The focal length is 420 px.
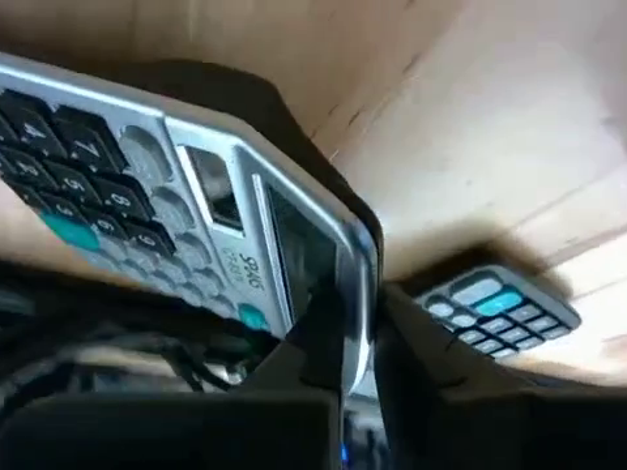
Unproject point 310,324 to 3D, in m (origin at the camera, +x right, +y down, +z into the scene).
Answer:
(-0.001, 0.017, 0.080)

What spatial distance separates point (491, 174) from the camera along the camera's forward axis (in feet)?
0.503

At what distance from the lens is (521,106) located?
127 millimetres

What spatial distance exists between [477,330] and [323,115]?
0.525 feet

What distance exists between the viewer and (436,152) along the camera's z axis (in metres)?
0.145

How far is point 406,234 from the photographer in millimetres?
189

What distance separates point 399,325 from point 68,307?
0.713 ft

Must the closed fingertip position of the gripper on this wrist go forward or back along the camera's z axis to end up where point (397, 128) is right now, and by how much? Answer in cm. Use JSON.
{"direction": "forward", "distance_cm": 2.8}

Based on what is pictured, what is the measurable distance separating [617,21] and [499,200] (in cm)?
7.4

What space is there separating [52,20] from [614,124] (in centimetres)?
16.6

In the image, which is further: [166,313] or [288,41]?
[166,313]

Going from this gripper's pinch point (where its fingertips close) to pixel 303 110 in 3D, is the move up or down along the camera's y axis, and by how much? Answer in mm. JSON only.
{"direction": "up", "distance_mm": 57}

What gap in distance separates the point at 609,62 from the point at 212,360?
0.805ft

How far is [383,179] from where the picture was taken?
0.158m

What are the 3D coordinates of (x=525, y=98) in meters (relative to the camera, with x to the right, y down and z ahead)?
(0.064, -0.041, 0.124)

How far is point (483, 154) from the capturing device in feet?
0.476

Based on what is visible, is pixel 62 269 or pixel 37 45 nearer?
pixel 37 45

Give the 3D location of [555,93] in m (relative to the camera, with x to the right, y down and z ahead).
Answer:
(0.072, -0.042, 0.122)

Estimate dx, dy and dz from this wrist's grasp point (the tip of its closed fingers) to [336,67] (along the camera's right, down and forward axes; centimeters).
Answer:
(-0.7, -6.6, 1.0)

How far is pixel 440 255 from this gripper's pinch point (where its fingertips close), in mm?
106

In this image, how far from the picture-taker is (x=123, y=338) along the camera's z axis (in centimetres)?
24.2

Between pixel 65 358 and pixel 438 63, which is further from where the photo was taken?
pixel 65 358

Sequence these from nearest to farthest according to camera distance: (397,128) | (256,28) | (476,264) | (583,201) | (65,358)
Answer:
(256,28) < (397,128) < (583,201) < (476,264) < (65,358)

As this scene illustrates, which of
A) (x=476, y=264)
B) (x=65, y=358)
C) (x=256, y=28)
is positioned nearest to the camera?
(x=256, y=28)

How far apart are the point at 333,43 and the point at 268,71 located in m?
0.020

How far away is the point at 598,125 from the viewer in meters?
0.132

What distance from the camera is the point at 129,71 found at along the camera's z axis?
0.118 metres
